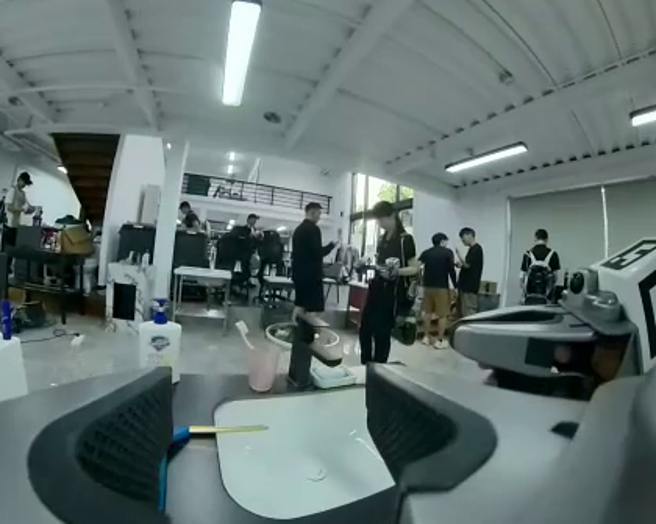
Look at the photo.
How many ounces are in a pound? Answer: 16 ounces
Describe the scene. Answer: A gripper's two dark jaws are in the foreground, over a surface with a white tray, a pump bottle and a pink cup. Behind it is a large white room where several people are standing, with tables and equipment around them. Long lights hang from the ceiling, and there is a railing on an upper level at the back.
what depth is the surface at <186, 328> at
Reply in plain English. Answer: Relative to the camera, the surface at <186, 328> sits at a depth of 2.85 metres.
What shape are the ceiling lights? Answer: Long and rectangular
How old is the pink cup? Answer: The photo can't show how old the cup is.
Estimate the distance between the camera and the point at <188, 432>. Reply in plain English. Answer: From the viewpoint of this photo, the point at <188, 432> is 0.31 metres away.
